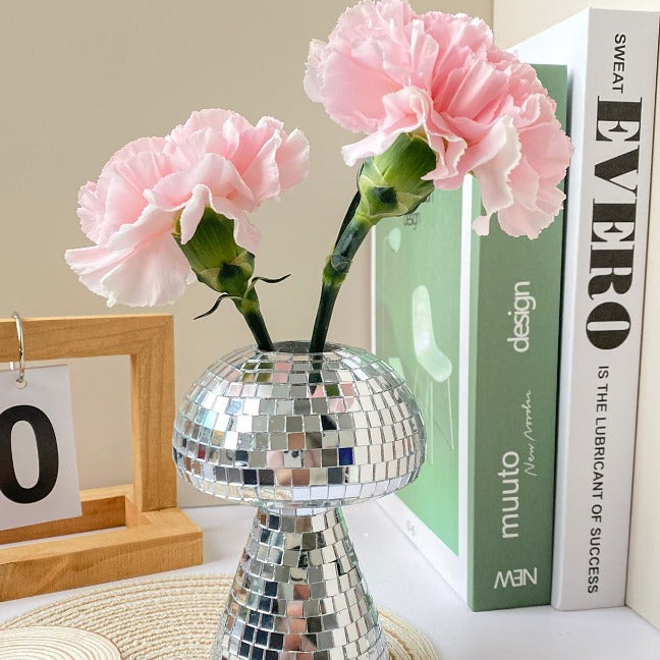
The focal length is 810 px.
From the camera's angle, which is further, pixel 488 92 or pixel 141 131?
pixel 141 131

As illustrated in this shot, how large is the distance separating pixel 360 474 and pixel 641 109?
34cm

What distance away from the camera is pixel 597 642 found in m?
0.57

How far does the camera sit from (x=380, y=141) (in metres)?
0.40

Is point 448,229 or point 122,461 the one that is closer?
point 448,229

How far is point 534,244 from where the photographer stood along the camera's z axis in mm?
590

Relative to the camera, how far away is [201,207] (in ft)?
1.38

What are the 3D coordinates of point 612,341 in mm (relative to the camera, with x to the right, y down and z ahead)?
(207, 9, 598)

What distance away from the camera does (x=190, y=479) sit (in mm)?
479

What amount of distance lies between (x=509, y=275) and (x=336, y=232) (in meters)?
0.31

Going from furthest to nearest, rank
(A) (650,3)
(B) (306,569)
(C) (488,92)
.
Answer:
(A) (650,3) > (B) (306,569) > (C) (488,92)

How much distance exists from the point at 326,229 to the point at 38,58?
12.6 inches

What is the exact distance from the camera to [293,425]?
1.46 feet

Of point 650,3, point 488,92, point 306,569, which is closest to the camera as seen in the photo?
point 488,92

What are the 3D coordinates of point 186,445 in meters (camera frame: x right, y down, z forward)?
(-0.08, 0.07, 0.47)

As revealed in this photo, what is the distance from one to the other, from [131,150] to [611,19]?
34 centimetres

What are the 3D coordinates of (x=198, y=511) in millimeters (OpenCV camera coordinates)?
(-137, 189, 841)

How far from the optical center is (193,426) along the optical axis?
474mm

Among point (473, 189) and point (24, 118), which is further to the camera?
point (24, 118)

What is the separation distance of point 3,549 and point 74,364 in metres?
0.21

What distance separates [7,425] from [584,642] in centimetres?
47

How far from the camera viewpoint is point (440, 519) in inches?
26.6

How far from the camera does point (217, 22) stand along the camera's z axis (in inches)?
31.6
